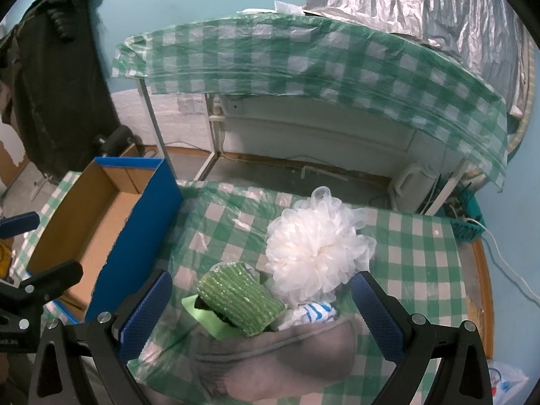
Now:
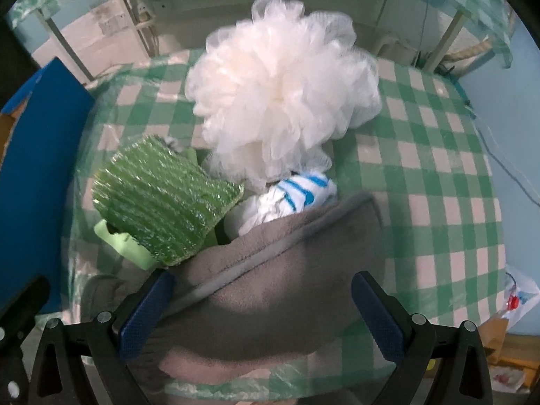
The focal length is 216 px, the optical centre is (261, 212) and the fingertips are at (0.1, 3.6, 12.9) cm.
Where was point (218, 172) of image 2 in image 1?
[274, 292]
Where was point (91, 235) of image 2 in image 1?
[177, 303]
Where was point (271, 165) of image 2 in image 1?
[303, 296]
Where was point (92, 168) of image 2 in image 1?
[184, 260]
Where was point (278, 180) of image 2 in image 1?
[304, 303]
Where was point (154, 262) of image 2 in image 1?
[230, 331]
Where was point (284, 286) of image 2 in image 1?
[299, 356]
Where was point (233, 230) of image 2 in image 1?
[276, 325]
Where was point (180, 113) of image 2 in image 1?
[251, 242]
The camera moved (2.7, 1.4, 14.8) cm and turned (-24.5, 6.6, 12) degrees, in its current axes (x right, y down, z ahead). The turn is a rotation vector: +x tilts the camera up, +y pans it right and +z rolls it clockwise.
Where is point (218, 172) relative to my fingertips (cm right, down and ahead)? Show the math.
Same point in image 1: (274, 292)
Lens distortion: small
Corrected for the turn = (274, 292) rotated by (24.5, -6.6, -12) degrees = (255, 195)
Disparity in x = 255 - 218 = 37 px
Pixels from centre = 255 - 261 = -6 px
Depth = (focal length * move right - pixels from centre * move ahead) / disparity = (216 * 2.7 - (-6) * 14.8) / 37 = (583.2 - (-88.8)) / 37 = 672 / 37 = 18.2 cm
Right of the camera = (x - centre x) * depth / focal length = (218 - 261) * 18.2 / 216 = -3.6 cm
Down from the camera = (y - centre y) * depth / focal length = (172 - 212) * 18.2 / 216 = -3.4 cm
From the fingertips = (right, down, depth) - fingertips = (-3.6, -3.4, 18.2) - (0.1, 3.6, 12.9) = (-3.7, -7.0, 5.3) cm
Between the fingers? no
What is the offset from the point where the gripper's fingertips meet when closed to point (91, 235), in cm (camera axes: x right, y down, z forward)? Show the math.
Same point in image 1: (177, 303)
Lens distortion: too large to triangulate
Depth by eye ≈ 17.0 cm
Right of the camera ≈ -17.5 cm
Down from the camera ≈ 2.4 cm
From the fingertips = (right, down, depth) - fingertips = (-17.5, 2.4, 17.0) - (0.1, 3.6, 12.9) = (-17.6, -1.2, 4.1) cm
Between the fingers? no
